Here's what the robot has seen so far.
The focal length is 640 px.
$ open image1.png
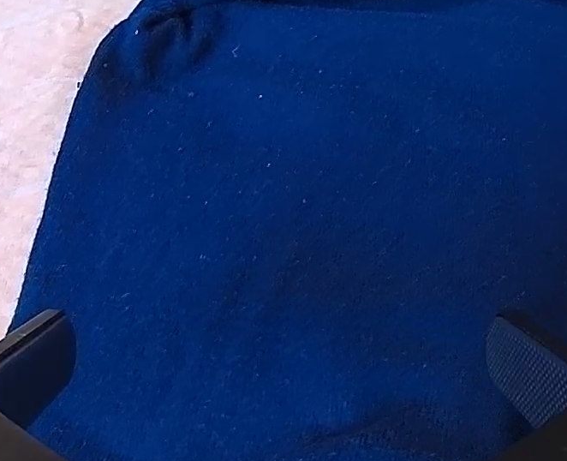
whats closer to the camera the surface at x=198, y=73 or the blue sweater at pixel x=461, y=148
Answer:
blue sweater at pixel x=461, y=148
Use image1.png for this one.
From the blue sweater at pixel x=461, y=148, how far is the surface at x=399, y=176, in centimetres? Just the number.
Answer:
2.6
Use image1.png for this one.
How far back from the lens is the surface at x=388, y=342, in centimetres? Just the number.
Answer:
18.2
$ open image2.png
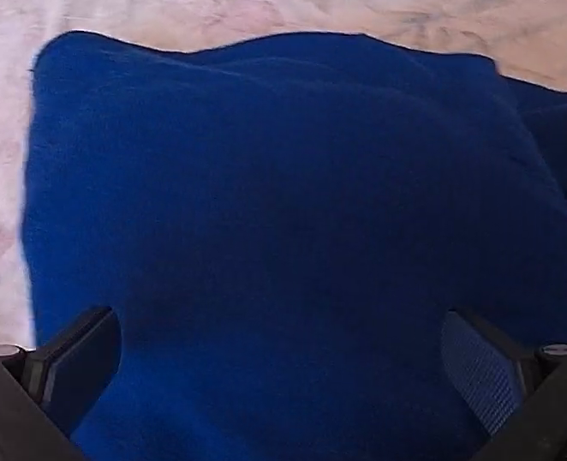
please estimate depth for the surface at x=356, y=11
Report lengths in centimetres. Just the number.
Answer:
36.9
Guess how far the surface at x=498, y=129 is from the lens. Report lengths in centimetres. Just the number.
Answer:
23.1
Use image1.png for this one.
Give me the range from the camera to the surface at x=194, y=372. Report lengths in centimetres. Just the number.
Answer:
18.7
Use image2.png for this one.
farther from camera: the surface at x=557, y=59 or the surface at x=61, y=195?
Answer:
surface at x=557, y=59
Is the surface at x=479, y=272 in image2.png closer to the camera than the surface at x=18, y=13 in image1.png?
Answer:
yes
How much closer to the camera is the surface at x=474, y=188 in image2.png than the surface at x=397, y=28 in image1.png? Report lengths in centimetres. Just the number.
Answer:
5.9
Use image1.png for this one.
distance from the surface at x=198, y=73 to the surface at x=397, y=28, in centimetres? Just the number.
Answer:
8.9
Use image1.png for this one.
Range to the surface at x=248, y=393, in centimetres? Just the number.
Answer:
18.0
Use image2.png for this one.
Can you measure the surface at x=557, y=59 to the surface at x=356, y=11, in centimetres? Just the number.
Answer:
12.4
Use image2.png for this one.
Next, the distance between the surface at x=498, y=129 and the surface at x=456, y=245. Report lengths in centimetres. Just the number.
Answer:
6.3
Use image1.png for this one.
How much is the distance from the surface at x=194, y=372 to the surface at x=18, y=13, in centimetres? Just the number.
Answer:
25.5
